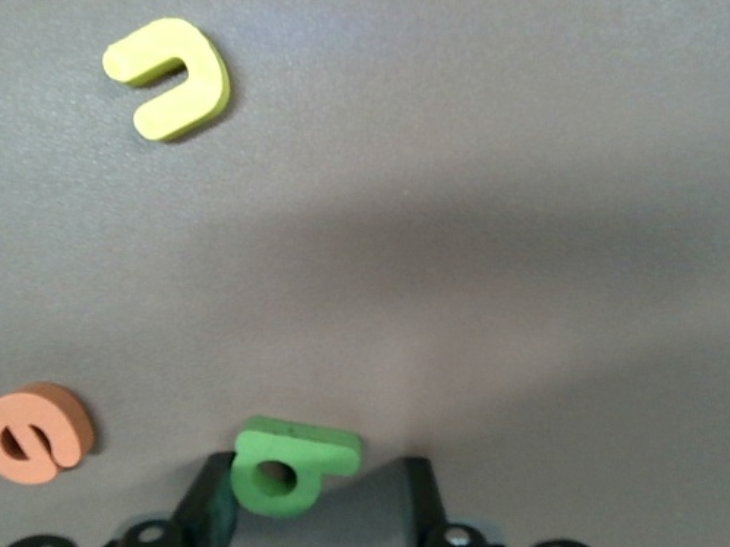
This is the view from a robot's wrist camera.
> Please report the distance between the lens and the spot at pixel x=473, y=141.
Around 138 mm.
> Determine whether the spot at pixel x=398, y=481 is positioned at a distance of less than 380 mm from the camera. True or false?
True.
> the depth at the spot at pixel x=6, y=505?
Around 156 mm.
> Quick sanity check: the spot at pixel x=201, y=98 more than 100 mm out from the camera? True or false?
True.
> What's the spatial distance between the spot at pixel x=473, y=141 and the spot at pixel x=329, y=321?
Around 57 mm.
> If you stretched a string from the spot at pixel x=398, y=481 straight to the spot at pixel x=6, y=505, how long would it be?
Around 110 mm.
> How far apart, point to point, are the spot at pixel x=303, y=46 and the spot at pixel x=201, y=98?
Around 28 mm.
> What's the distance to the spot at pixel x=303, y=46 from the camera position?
Around 135 mm.
